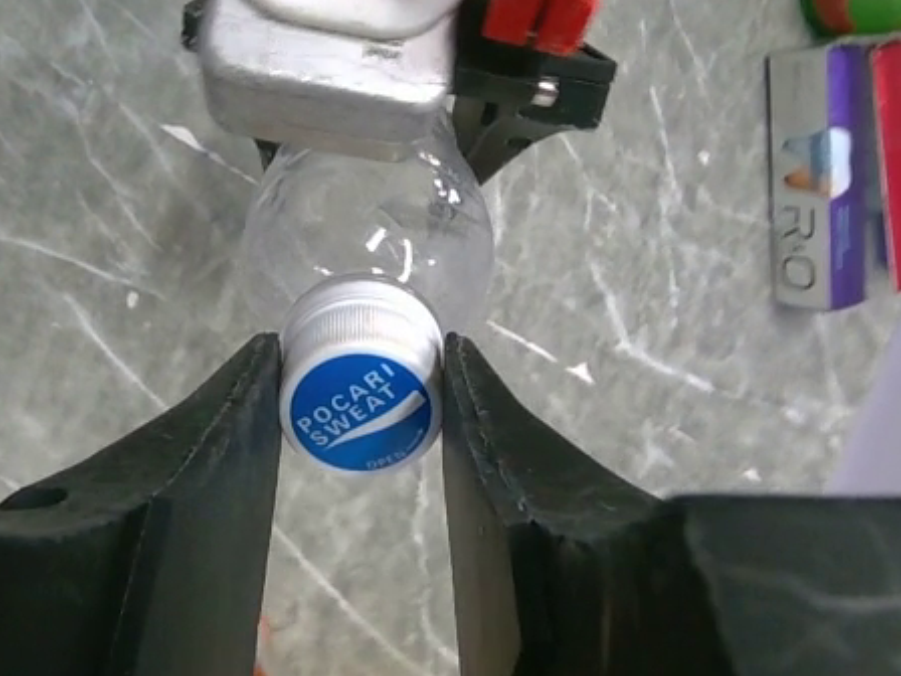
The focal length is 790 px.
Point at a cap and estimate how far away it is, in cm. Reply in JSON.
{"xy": [363, 336], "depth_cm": 13.7}
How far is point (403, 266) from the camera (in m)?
0.180
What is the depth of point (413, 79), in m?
0.128
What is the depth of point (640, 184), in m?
0.537
